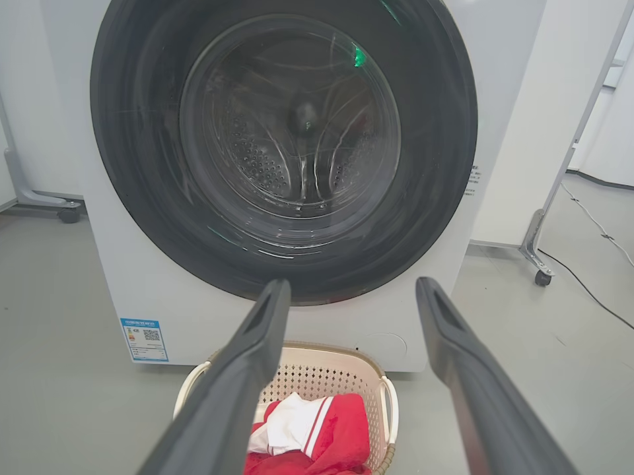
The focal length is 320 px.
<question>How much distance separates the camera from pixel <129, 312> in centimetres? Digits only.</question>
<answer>58.9</answer>
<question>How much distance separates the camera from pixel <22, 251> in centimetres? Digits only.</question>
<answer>89.1</answer>
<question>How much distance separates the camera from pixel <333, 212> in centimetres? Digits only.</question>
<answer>49.2</answer>
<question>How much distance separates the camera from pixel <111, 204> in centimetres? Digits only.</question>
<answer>49.0</answer>
